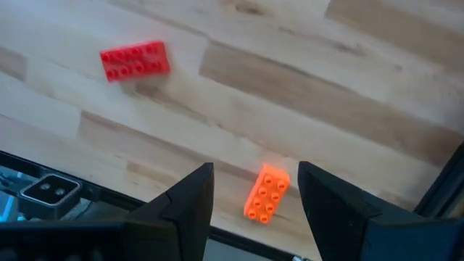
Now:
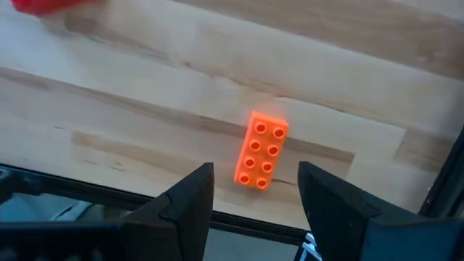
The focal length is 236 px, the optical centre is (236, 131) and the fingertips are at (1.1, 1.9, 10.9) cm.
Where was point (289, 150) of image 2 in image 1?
[288, 195]
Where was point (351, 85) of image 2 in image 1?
[340, 154]
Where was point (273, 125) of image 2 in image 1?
[278, 179]
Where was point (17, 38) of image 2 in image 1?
[101, 94]
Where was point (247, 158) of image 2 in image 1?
[256, 199]
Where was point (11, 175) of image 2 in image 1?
[82, 187]
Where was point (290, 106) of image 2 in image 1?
[292, 164]
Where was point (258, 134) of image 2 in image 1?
[266, 184]
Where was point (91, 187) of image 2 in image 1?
[132, 200]
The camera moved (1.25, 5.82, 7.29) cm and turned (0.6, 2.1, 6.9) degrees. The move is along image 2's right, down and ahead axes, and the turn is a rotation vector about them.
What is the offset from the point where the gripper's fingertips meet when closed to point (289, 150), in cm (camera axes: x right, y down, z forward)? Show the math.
In image 1: (288, 195)
Lens distortion: small
With the camera's turn undone = (288, 195) rotated by (-0.6, -2.1, -6.9) degrees = (287, 191)
Parallax in y = 191 - 150 = 41 px
Pixels from centre = 191 - 131 = 60 px
Depth = (focal length * move down - pixels from centre * move ahead) / parallax = (236 * 5.82 - 60 * 7.29) / 41 = (1373.52 - 437.4) / 41 = 936.12 / 41 = 22.8 cm
Right of the camera = (x - centre x) * depth / focal length = (289 - 236) * 22.8 / 236 = 5.1 cm
Down from the camera = (y - centre y) * depth / focal length = (150 - 131) * 22.8 / 236 = 1.8 cm
From the fingertips = (right, down, depth) - fingertips = (5.1, 1.8, 22.8) - (1.1, 1.9, 10.9) = (4.0, -0.1, 11.9) cm
Would the fingertips close on that exact spot? no
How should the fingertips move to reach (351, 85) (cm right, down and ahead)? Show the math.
In image 1: (340, 154)
Lens distortion: small
With the camera's turn undone = (340, 154) rotated by (-0.6, -2.1, -6.9) degrees = (332, 144)
Parallax in y = 144 - 85 = 59 px
Pixels from centre = 144 - 131 = 13 px
Depth = (focal length * move down - pixels from centre * move ahead) / parallax = (236 * 5.82 - 13 * 7.29) / 59 = (1373.52 - 94.77) / 59 = 1278.75 / 59 = 21.7 cm
Right of the camera = (x - centre x) * depth / focal length = (351 - 236) * 21.7 / 236 = 10.6 cm
Down from the camera = (y - centre y) * depth / focal length = (85 - 131) * 21.7 / 236 = -4.2 cm
From the fingertips = (right, down, depth) - fingertips = (10.6, -4.2, 21.7) - (1.1, 1.9, 10.9) = (9.5, -6.1, 10.8) cm
Would the fingertips close on that exact spot? no
